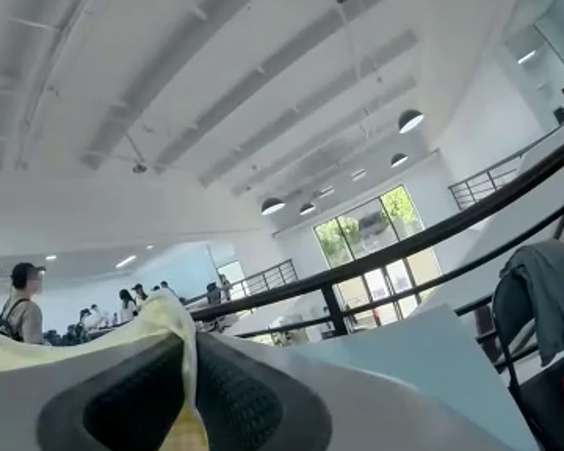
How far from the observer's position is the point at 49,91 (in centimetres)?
135.4

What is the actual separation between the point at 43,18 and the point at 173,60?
1.524 meters

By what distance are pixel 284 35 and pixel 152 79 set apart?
2011 millimetres

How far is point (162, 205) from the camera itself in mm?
4267

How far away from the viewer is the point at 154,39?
6.271 ft

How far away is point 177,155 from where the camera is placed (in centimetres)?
413.2

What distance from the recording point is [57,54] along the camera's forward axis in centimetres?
110.8

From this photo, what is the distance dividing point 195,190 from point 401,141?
5.898m

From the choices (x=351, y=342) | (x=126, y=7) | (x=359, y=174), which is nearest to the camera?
(x=351, y=342)

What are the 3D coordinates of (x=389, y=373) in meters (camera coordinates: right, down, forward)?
(0.341, 0.423, 0.669)

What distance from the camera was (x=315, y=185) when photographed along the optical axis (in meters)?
7.475

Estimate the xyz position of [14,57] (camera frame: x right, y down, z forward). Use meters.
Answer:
(-2.215, -1.599, 0.915)

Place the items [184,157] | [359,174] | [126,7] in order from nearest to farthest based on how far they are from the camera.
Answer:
[126,7] → [184,157] → [359,174]

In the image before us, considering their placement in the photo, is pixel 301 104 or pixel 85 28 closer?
pixel 85 28

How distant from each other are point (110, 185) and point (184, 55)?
252.0cm

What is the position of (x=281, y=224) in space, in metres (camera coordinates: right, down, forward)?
(-0.015, -0.023, 7.423)

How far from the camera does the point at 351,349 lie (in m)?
0.955

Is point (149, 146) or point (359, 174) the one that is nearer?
point (149, 146)

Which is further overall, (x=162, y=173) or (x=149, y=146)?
(x=162, y=173)

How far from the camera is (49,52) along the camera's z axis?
3.474ft

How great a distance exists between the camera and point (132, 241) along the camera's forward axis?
3379mm

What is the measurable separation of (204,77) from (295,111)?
7.802ft

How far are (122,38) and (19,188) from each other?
7.984ft
